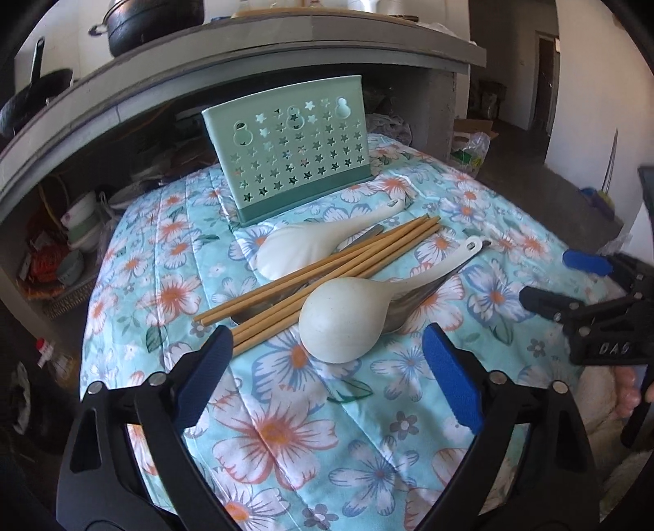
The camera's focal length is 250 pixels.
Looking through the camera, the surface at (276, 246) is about 23.3 cm away.
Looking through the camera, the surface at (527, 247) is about 22.1 cm away.
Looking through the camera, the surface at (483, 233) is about 23.6 cm away.
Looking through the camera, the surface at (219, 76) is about 32.8 cm away.
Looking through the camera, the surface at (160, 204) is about 34.3 cm away.
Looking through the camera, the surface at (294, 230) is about 24.1 cm away.
